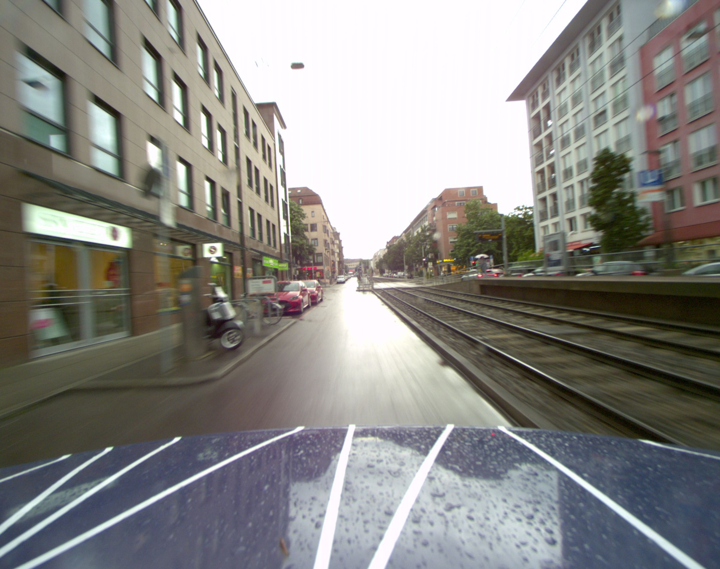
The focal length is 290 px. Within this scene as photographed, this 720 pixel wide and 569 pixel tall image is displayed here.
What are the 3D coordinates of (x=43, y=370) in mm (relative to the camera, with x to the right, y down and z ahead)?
(-6110, 1657, 5476)

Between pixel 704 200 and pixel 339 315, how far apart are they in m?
22.2

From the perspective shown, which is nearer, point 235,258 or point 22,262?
point 22,262

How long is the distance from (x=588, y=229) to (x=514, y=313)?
69.5 feet

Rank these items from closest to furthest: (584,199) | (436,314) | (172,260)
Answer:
(172,260) < (436,314) < (584,199)

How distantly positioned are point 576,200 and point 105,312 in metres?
33.3

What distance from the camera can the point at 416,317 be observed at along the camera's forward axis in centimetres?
1119

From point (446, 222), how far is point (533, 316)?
58.5 m

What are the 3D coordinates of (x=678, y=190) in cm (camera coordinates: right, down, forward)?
(1990, -589, 1869)

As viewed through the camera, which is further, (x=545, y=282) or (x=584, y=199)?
(x=584, y=199)

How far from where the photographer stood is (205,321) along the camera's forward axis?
20.6ft

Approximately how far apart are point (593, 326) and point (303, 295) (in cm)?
1044

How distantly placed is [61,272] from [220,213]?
6.83 m

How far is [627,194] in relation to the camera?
19.0m

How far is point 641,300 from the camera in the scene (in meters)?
8.90

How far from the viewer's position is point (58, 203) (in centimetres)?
627

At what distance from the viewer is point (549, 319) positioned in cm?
870

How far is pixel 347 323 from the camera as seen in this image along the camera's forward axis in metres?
10.4

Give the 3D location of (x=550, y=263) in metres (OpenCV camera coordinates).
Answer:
(9.68, -1.05, 15.09)

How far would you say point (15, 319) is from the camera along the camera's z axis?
5.34 meters

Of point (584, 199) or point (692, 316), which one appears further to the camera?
point (584, 199)

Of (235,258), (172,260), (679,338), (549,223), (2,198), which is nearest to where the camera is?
(2,198)

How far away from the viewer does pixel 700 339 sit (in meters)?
6.11
